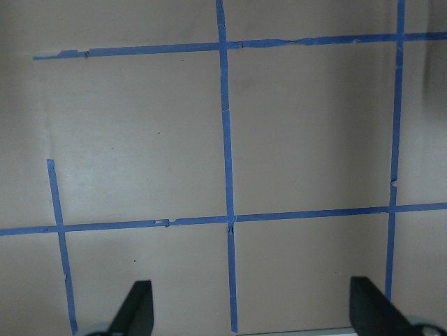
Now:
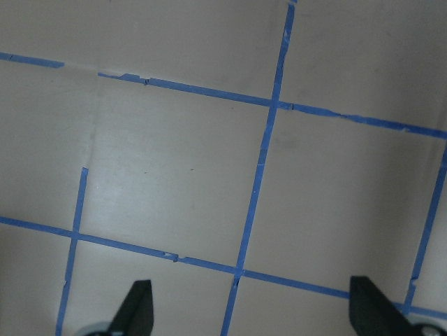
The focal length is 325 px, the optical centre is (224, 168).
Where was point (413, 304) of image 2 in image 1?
[397, 204]
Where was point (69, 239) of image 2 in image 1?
[56, 233]
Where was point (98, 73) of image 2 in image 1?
[34, 58]
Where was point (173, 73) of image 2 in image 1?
[112, 38]
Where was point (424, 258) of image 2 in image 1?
[398, 160]
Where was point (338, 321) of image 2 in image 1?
[333, 239]
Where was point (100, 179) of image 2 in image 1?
[68, 167]
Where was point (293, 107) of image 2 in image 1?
[243, 44]
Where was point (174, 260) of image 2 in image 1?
[166, 225]
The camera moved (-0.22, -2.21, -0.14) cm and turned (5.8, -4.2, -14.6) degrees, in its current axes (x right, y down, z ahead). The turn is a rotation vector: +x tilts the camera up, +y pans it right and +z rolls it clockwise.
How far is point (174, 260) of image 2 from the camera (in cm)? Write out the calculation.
Match in image 1: (166, 225)
Lens distortion: small
With the camera's turn undone = (166, 225) rotated by (-5.8, 4.2, 14.6) degrees = (172, 245)
Parallax in y = 245 − 260 = -15 px
Pixels from centre = 245 − 168 = 77 px
Depth = (focal length × move down − pixels from centre × move ahead) / parallax = (325 × (-2.21) − 77 × (-0.14)) / (-15) = (-718.25 − (-10.78)) / (-15) = -707.47 / (-15) = 47.2 cm
